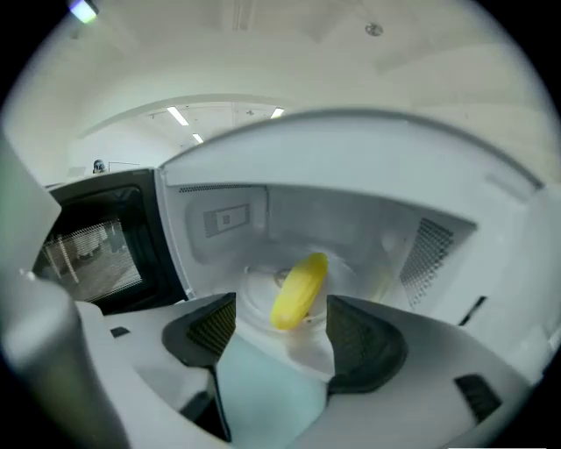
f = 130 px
Query: Depth ordering question: the yellow corn cob at (x=298, y=290) in front of the round turntable at (x=254, y=294) relative to the camera? Answer yes or no.
Result: Yes.
Query: In three-dimensional space, how far apart are the yellow corn cob at (x=298, y=290) and the round turntable at (x=254, y=294)? Measure in m.
Result: 0.085 metres.
Query: Am I right that the spot at pixel (x=341, y=238) is closer to the camera than the spot at pixel (x=273, y=203), or not? Answer yes or no.
Result: Yes.
Query: Please give distance of the spot at pixel (x=268, y=274) from the spot at pixel (x=158, y=217). Measure in m.
Result: 0.217 metres.
